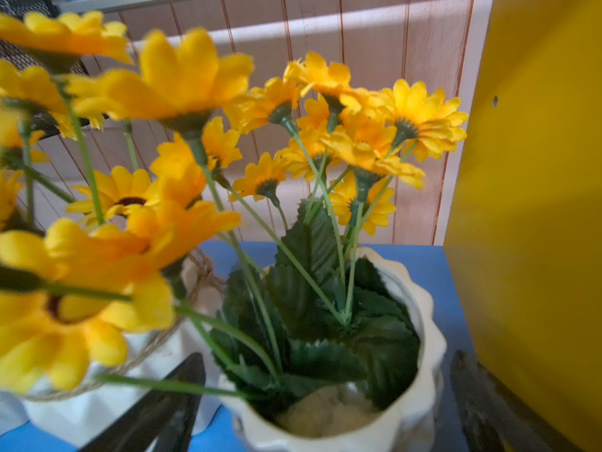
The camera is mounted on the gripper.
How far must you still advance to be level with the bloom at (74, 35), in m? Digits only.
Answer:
0.024
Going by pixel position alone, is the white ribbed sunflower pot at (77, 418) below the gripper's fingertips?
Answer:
yes
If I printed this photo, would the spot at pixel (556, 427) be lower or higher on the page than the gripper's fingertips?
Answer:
lower
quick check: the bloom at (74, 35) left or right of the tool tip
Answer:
left
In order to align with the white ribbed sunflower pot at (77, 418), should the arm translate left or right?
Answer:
left
